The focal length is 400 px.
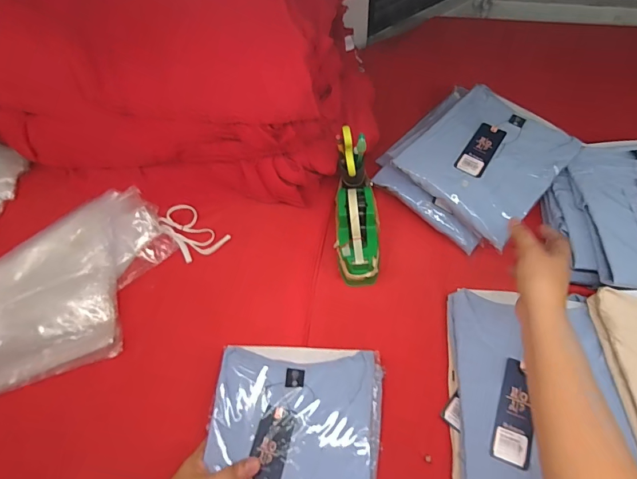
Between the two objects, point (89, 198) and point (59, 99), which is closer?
point (59, 99)

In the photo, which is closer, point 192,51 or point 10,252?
point 192,51

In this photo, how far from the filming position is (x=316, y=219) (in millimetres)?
706

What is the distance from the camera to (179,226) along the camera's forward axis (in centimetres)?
73.8

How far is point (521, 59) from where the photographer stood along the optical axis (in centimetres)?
82.5

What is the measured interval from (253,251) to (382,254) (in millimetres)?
225

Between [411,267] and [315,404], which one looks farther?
[411,267]

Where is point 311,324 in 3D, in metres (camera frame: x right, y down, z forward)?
(-0.006, 0.131, 0.645)

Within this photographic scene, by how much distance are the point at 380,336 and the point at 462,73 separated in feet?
2.078

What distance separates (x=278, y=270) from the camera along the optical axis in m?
0.694

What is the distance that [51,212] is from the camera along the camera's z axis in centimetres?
77.0

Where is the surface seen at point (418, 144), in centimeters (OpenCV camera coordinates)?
(17.3, -16.3, 64.6)

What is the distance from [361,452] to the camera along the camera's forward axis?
504 millimetres

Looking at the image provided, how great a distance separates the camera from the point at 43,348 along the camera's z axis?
649 mm

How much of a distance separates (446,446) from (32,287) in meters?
0.662

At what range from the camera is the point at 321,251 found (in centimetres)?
68.5

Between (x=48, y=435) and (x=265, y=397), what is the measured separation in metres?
0.323

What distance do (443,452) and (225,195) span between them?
0.519 metres

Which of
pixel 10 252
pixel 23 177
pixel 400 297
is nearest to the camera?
pixel 400 297

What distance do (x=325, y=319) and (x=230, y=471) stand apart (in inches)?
9.03

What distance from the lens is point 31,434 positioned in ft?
2.054

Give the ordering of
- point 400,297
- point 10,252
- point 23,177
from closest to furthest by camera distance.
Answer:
point 400,297
point 10,252
point 23,177

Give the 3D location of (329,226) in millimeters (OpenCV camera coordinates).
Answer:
(23, -25, 698)
